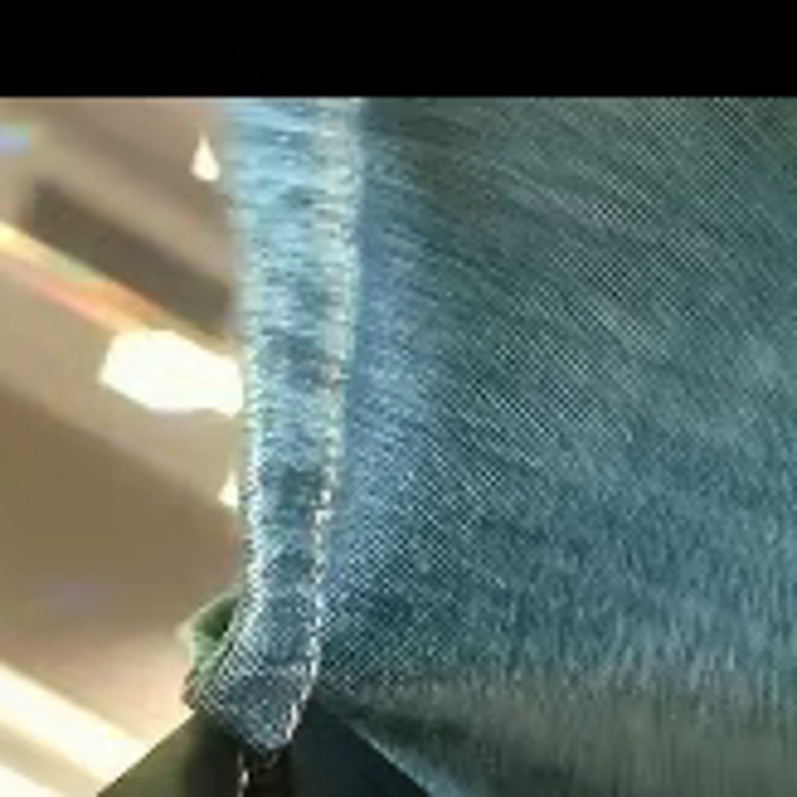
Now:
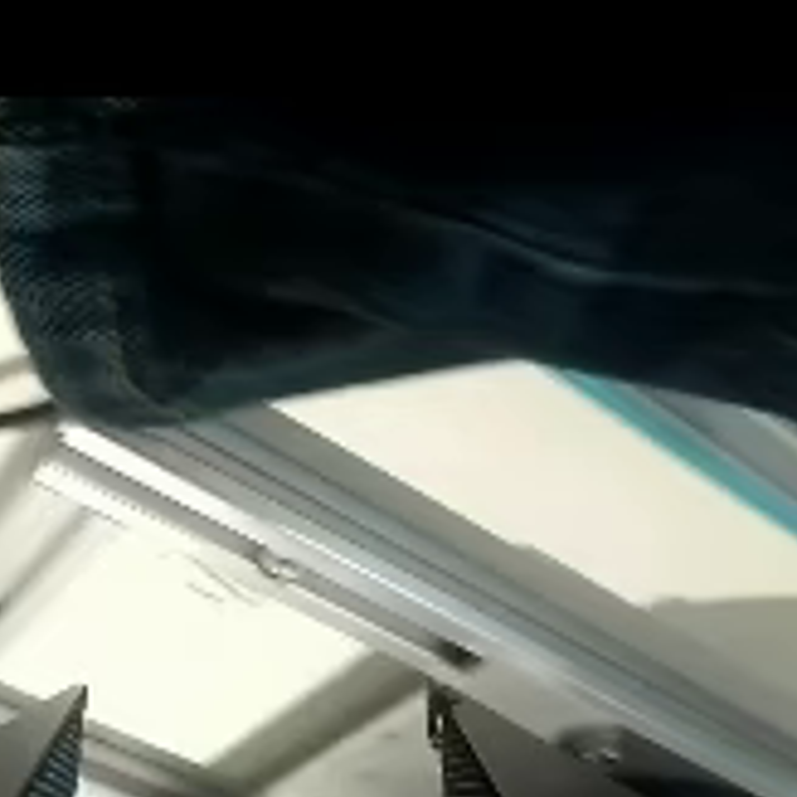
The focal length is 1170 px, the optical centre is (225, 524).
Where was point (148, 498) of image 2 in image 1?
out of view
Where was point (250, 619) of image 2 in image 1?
out of view
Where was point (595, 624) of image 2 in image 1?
out of view
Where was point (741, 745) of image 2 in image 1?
out of view
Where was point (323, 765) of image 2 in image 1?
out of view
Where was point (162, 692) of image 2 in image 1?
out of view
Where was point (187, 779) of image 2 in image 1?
out of view
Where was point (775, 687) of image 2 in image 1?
out of view
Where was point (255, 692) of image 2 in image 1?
out of view
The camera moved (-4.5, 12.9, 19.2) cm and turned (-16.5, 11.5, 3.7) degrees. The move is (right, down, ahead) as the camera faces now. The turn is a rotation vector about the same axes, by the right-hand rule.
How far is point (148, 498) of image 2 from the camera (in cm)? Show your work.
Match in image 1: out of view, so can't triangulate
Estimated depth ~ 23.0 cm
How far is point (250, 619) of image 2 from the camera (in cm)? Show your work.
Match in image 1: out of view, so can't triangulate
Estimated depth ~ 29.1 cm
